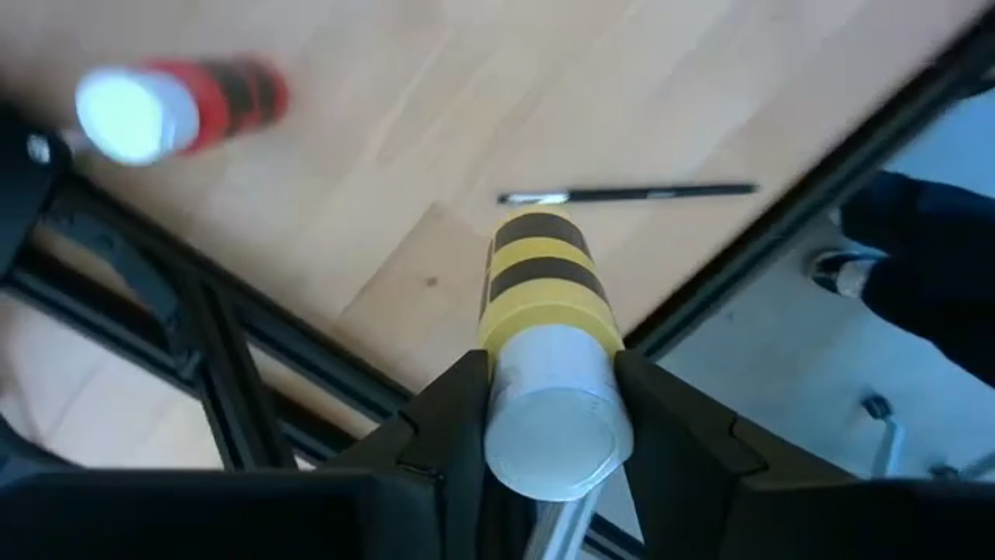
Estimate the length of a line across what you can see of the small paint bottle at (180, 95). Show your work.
Real size ~ 3.4 cm
Edge pixels: (175, 59), (190, 153)
Apparent size = sqrt((190 - 175)**2 + (153 - 59)**2) = 95 px
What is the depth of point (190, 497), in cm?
3.5
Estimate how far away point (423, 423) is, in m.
0.071
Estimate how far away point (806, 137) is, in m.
0.266
